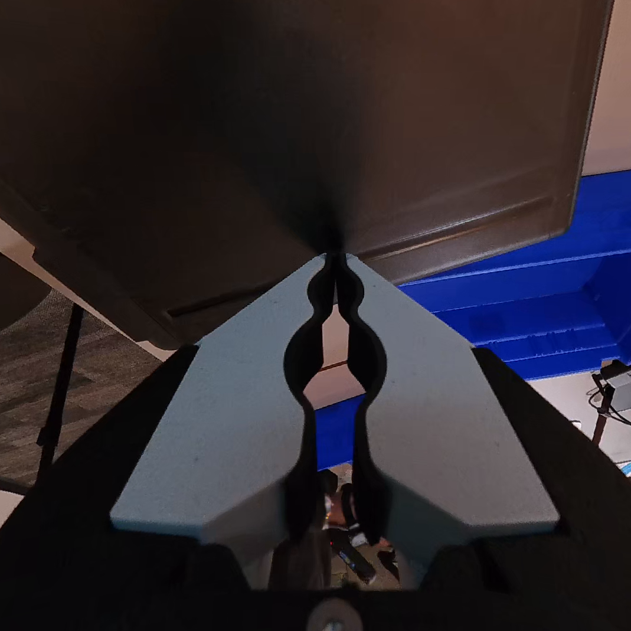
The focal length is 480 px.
### Which is nearest the camera out of the point at (365,417) and the point at (529,32)?
the point at (365,417)

### Which is nearest the camera out of the point at (514,32) and the point at (343,453)?
the point at (514,32)

### Which is nearest the camera out of the point at (604,438) and the point at (193,365)?
the point at (193,365)

### Find the distance between the point at (372,512) and the camera. In cm, please.
approximately 7.7 centimetres

### Please estimate how far the point at (343,453) lies from the point at (604,438). In cm, please.
approximately 75.3 centimetres

